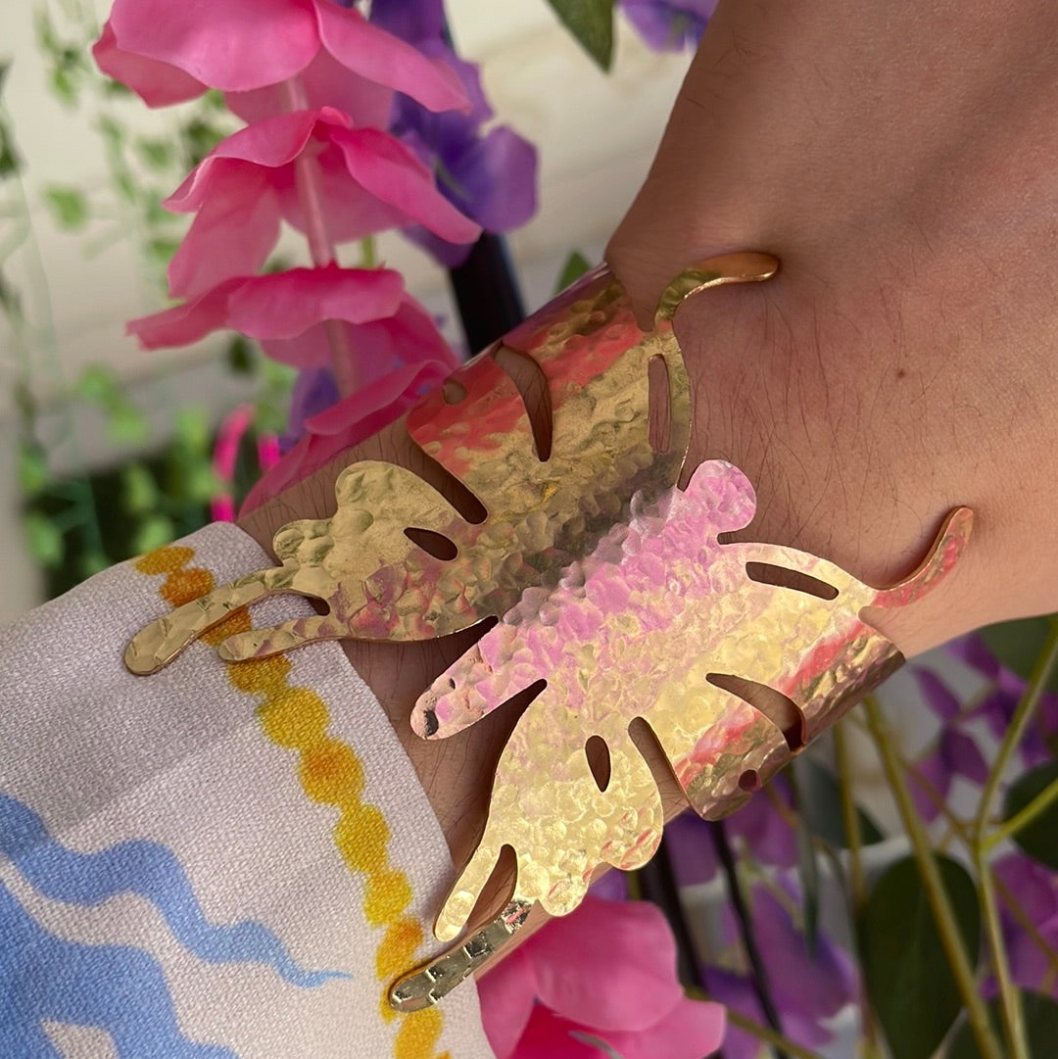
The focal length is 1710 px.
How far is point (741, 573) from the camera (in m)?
0.223
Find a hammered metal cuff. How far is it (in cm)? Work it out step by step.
Pixel: (576, 602)
Opposite edges: (461, 367), (703, 812)
Apparent size = sqrt((703 - 461)**2 + (812 - 367)**2) = 507 px
Physical size ~ 6.5 cm
Distance from the camera = focal length * physical size / apparent size = 1710 * 6.5 / 507 = 21.9 cm
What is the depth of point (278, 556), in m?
0.218
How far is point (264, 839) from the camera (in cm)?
20.8
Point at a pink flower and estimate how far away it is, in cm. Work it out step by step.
Pixel: (271, 194)
Opposite edges: (169, 209), (426, 170)
Apparent size = sqrt((426 - 169)**2 + (209 - 170)**2) = 260 px
Physical size ~ 3.9 cm
Distance from the camera = focal length * physical size / apparent size = 1710 * 3.9 / 260 = 25.6 cm
